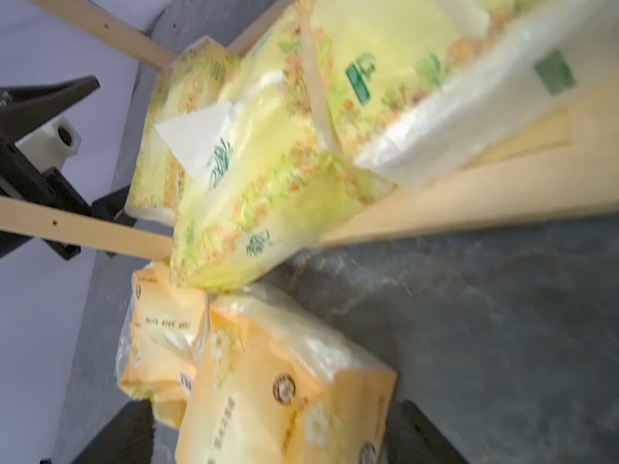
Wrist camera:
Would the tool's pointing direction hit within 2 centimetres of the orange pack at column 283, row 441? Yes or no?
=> no
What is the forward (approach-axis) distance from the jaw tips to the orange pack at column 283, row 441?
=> 2.9 centimetres
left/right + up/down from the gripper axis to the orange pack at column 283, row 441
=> right 0.7 centimetres, then down 5.0 centimetres
